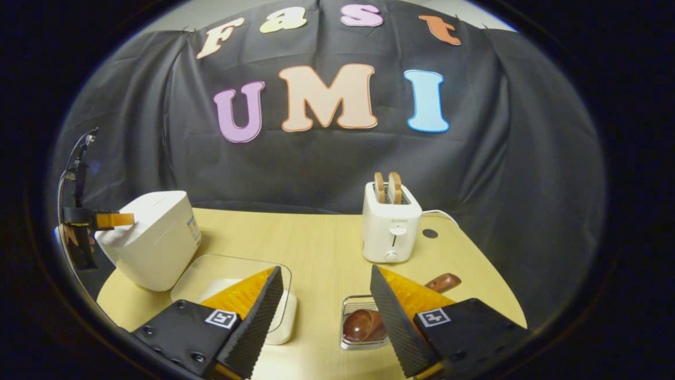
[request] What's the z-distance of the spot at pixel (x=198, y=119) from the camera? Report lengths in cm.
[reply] about 63.1 cm
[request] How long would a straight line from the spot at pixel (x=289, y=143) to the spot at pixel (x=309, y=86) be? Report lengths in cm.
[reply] about 28.0 cm
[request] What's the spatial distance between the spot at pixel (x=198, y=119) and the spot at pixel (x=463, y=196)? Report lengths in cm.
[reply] about 126.4 cm
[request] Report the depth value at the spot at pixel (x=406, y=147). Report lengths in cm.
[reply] about 69.0 cm
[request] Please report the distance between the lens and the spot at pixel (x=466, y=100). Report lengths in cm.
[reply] about 56.2 cm
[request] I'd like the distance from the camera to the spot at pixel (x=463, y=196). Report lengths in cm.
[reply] about 68.8 cm
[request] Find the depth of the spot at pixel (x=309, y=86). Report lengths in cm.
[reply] about 62.1 cm
